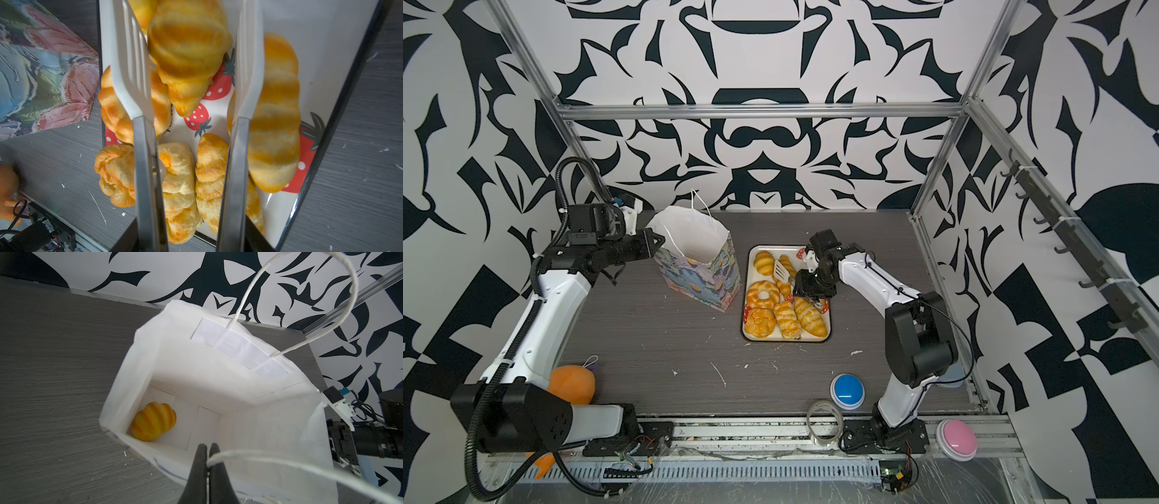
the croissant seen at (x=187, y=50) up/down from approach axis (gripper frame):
0.088 meters up
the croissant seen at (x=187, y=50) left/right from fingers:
0.002 meters to the left
